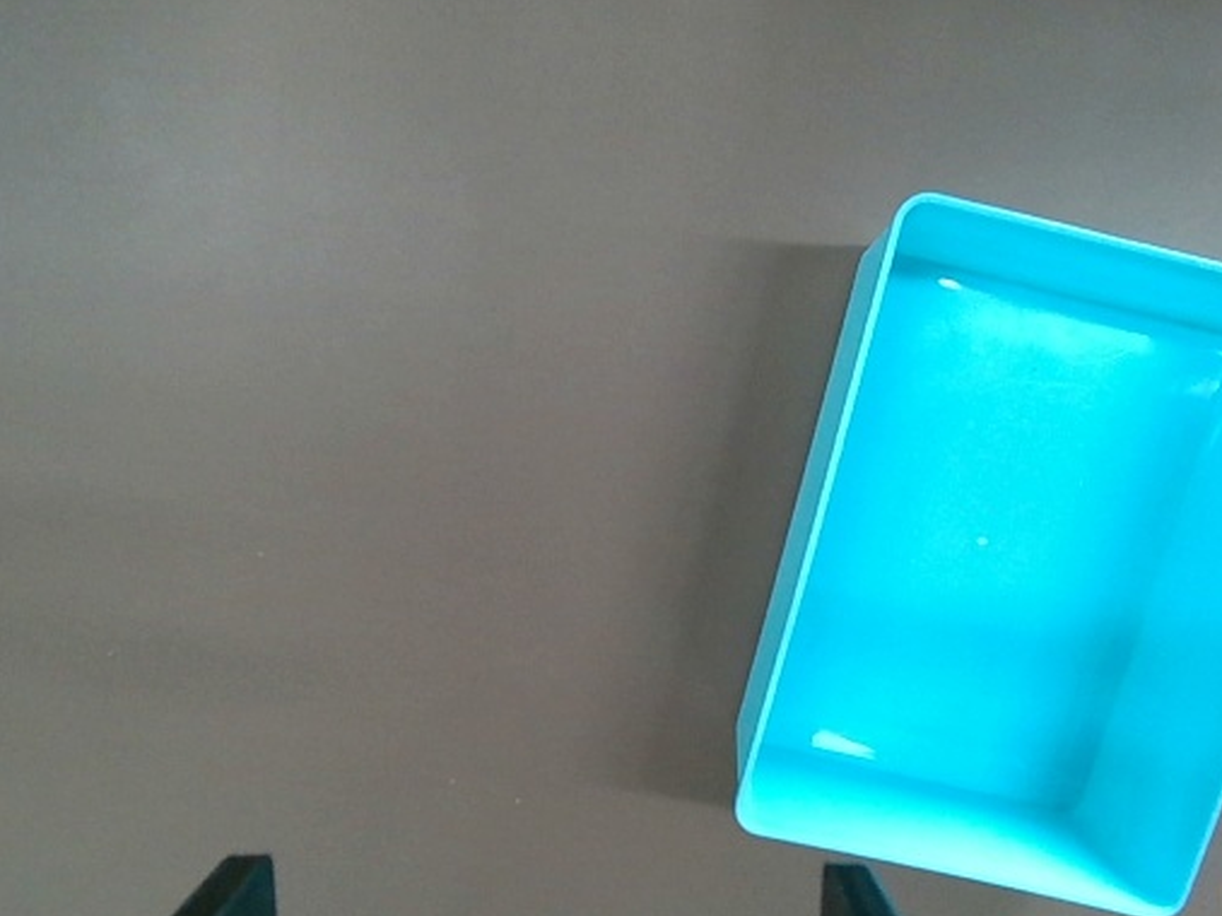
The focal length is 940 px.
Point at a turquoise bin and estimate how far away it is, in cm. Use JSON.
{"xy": [1085, 444], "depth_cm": 53.6}
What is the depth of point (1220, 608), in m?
0.496
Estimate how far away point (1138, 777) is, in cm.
53.0
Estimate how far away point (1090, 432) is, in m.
0.535
